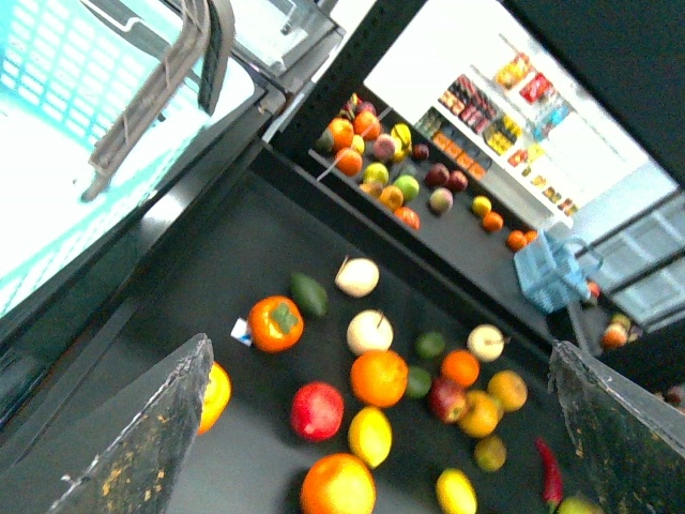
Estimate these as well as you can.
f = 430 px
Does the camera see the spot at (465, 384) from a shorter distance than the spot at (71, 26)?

no

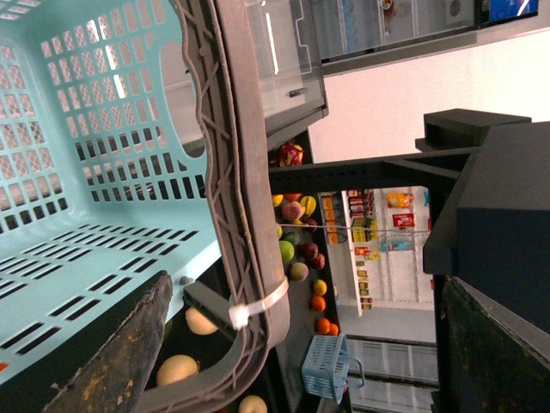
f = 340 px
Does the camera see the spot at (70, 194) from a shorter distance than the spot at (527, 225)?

no

